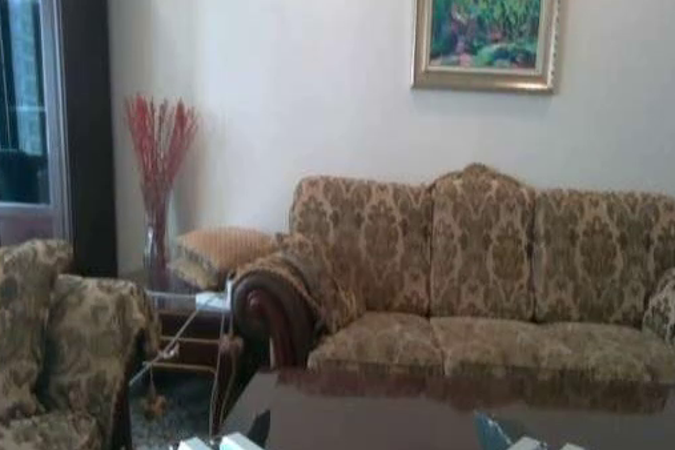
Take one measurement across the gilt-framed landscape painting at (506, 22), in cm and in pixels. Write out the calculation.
Real size ≈ 78.4 cm
Edges: (416, 19), (557, 24)
Size in pixels = √((557 - 416)² + (24 - 19)²) = 141 px
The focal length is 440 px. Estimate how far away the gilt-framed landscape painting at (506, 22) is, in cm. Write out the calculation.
Depth = focal length · real size / size in pixels = 440 · 78.4 / 141 = 244.7 cm
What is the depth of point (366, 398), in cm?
114.0
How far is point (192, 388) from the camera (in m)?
1.960
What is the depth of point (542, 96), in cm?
248.0
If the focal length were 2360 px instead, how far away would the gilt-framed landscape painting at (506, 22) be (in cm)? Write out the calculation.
Depth = focal length · real size / size in pixels = 2360 · 78.4 / 141 = 1312.2 cm
